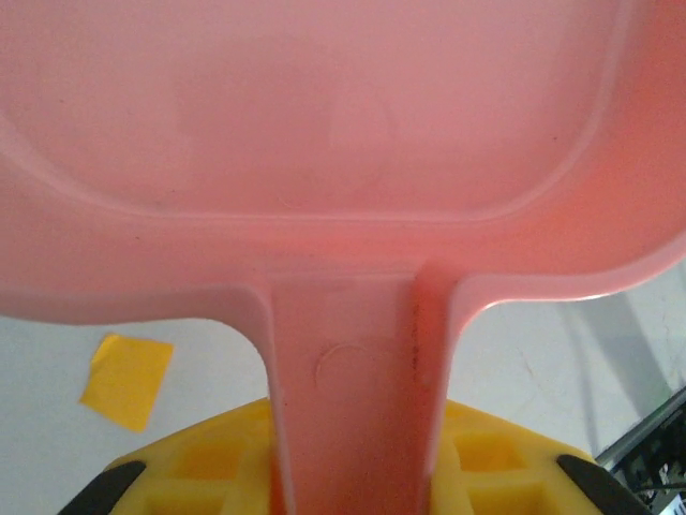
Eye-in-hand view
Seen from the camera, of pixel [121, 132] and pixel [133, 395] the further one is pixel [133, 395].
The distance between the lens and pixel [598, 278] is 2.6 inches.
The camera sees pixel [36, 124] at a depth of 3.1 inches.
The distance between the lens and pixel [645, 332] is 19.9 inches.
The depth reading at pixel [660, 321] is 20.5 inches.
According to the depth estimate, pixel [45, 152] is 3.1 inches from the camera.
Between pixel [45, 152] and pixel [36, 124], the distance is 0.2 inches.
